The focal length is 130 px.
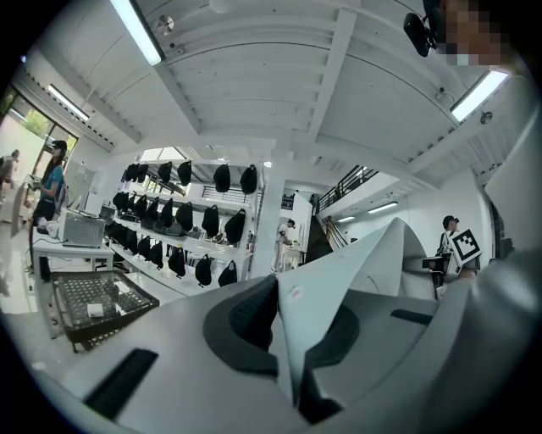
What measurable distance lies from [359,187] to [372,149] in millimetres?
2015

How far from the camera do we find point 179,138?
186.6 centimetres

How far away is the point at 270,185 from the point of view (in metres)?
1.592

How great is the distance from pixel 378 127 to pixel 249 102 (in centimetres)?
178.6

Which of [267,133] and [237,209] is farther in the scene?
[267,133]

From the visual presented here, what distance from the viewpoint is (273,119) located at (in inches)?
63.02

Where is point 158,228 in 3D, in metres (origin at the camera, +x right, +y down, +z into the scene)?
(-1.304, 0.149, 1.183)

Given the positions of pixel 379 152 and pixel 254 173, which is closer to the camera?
pixel 254 173

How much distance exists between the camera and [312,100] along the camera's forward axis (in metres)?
1.205

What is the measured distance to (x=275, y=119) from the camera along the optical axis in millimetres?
1616

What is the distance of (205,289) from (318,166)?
8134 millimetres

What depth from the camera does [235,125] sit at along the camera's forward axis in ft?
5.827

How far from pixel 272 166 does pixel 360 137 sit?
4.729 ft

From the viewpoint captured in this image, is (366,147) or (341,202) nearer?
(366,147)

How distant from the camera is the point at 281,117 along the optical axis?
155.3cm

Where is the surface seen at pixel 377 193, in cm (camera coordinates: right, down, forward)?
(272.6, -56.8, 277.4)

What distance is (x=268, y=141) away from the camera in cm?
175.7
